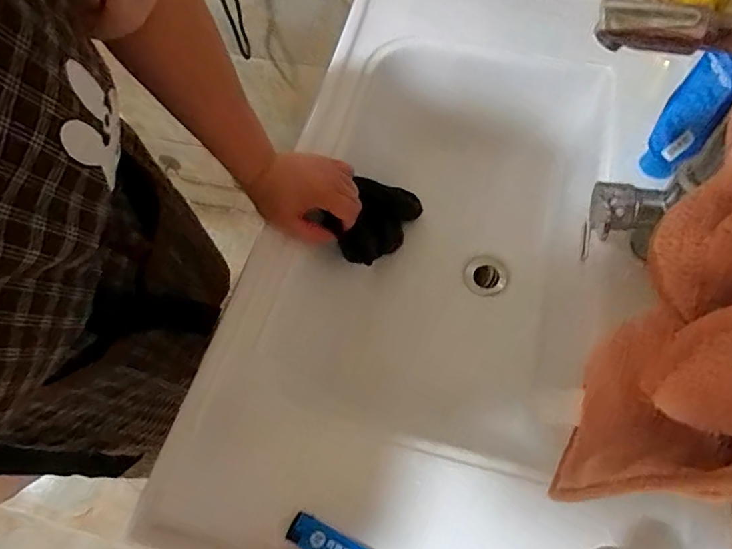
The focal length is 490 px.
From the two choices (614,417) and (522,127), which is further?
(522,127)

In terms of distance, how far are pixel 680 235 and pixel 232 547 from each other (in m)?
0.389

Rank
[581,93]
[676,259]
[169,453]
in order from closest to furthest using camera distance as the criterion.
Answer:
[676,259] → [169,453] → [581,93]

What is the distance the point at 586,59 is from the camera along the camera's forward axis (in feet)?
2.161

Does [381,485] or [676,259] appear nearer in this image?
[676,259]

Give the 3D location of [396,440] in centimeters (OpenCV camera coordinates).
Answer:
(2.8, 15.1, 44.2)

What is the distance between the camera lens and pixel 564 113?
65.9cm

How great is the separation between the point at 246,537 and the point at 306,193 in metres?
0.322

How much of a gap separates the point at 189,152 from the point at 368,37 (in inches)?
31.52

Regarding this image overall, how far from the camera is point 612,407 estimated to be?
341 mm

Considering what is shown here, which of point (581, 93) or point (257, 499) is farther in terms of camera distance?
point (581, 93)

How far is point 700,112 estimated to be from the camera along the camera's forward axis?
0.481 m

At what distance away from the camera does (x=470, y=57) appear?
68.9 centimetres

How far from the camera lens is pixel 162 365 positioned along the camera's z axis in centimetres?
52.3

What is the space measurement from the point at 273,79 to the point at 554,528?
0.935 metres

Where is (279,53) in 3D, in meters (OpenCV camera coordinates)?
(-0.159, -0.409, 0.939)

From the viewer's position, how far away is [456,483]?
41.9 cm

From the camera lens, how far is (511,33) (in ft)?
2.295

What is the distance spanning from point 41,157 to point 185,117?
0.236 metres

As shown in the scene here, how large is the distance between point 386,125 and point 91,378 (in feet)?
1.705

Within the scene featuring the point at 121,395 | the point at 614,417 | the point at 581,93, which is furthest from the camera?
the point at 581,93

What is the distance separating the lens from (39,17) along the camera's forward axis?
0.799ft

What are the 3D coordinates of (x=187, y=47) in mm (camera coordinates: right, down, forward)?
(-147, -188, 424)
